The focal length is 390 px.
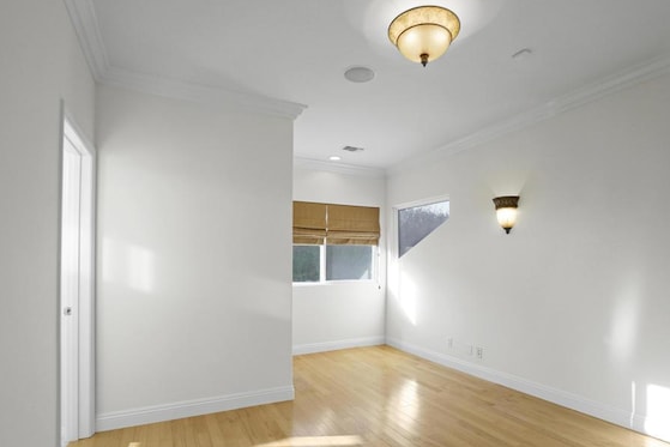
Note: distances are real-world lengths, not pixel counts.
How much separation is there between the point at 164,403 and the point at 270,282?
48.8 inches

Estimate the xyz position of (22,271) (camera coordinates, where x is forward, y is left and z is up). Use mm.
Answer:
(1502, 1167, -181)

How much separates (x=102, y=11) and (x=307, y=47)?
119cm

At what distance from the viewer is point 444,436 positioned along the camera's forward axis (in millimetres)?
2714

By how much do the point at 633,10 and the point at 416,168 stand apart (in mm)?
3253

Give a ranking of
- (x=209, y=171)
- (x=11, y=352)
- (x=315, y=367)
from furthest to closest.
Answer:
(x=315, y=367)
(x=209, y=171)
(x=11, y=352)

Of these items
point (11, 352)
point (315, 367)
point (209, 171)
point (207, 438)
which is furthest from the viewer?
point (315, 367)

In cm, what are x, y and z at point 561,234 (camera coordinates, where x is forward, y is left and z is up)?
(333, -201, -10)

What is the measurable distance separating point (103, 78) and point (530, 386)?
4.42 metres

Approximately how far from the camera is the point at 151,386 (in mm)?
3026

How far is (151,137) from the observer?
315 cm

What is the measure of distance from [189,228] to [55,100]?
57.4 inches

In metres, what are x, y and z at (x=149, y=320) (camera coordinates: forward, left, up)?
(3.05, 1.43, -0.76)

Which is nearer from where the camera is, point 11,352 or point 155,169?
point 11,352

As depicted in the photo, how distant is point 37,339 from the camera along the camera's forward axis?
1.65 meters

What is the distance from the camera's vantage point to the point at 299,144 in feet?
15.7

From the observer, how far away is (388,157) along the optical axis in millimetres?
5282

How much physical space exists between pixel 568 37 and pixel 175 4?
7.80ft

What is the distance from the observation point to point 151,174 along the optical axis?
3135 mm

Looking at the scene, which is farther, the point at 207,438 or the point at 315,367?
the point at 315,367

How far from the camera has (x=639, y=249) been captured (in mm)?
2768

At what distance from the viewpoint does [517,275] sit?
3.71 meters

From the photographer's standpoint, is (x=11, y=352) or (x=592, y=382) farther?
(x=592, y=382)
